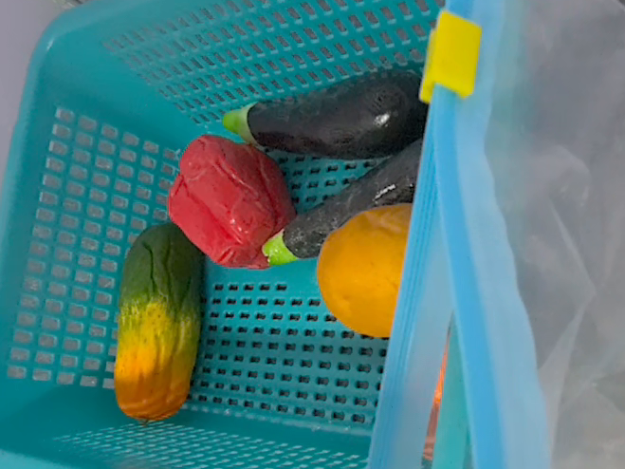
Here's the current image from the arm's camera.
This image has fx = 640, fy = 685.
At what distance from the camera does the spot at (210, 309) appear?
47.3 centimetres

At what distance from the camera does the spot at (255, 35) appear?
39.8 centimetres

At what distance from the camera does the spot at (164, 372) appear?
43.6 centimetres

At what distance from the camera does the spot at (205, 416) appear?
44.2 centimetres

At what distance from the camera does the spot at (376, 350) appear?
36.3 centimetres

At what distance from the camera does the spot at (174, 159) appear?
52.3 centimetres

